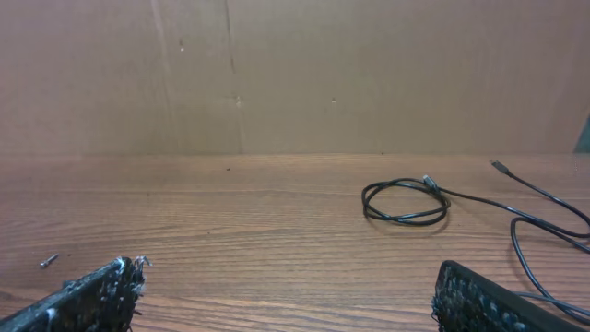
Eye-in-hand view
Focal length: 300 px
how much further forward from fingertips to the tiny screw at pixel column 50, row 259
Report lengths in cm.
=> 21.6cm
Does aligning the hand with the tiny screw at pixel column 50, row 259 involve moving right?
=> No
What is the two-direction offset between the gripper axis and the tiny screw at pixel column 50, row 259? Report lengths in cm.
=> Left: 30.7cm and down: 19.3cm
